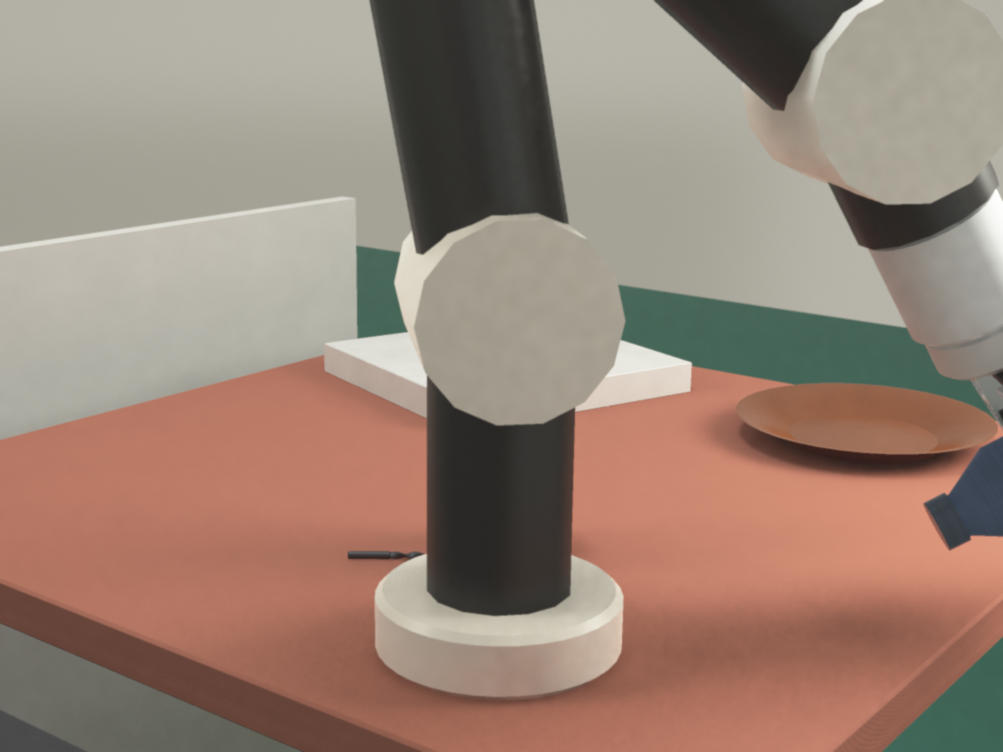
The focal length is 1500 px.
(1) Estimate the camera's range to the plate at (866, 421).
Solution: 48.3 inches
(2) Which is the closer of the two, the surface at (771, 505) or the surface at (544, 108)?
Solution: the surface at (544, 108)
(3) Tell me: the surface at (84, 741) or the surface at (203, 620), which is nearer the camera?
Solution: the surface at (203, 620)
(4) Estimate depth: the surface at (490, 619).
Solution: 29.8 inches
